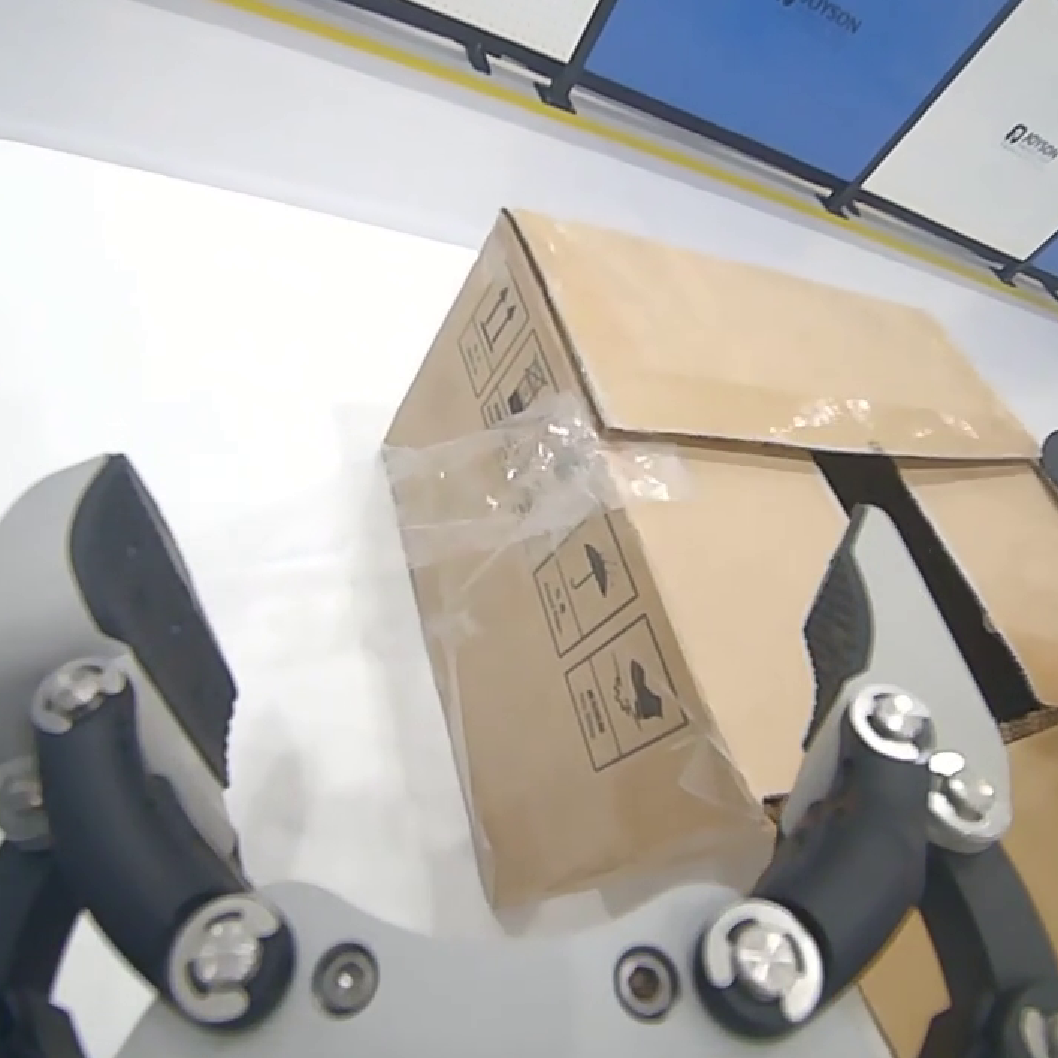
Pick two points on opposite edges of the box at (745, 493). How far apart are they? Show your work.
True span ≈ 32.2 cm
Opposite edges: (414, 588), (1013, 418)
Span in the image = √((1013 - 414)² + (588 - 418)²) = 623 px
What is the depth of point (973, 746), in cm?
8.1
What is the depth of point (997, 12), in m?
2.456
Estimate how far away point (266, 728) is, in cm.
29.2
